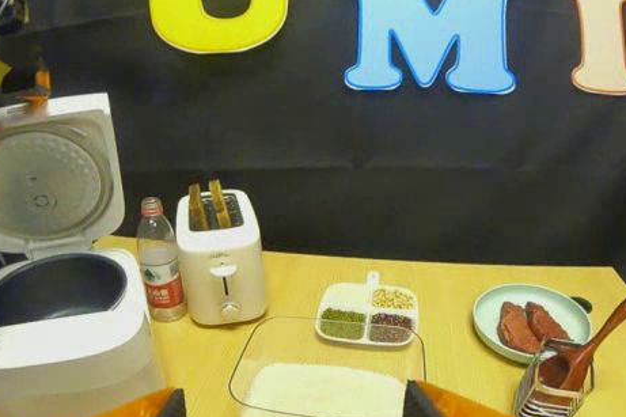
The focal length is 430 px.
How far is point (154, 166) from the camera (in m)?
0.890
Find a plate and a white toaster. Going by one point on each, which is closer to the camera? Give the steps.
Plate: pixel (519, 294), depth ≈ 66.1 cm
White toaster: pixel (223, 249), depth ≈ 59.2 cm
Comparison: 59.2 < 66.1
Answer: white toaster
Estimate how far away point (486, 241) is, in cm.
87.5
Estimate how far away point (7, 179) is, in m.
0.483
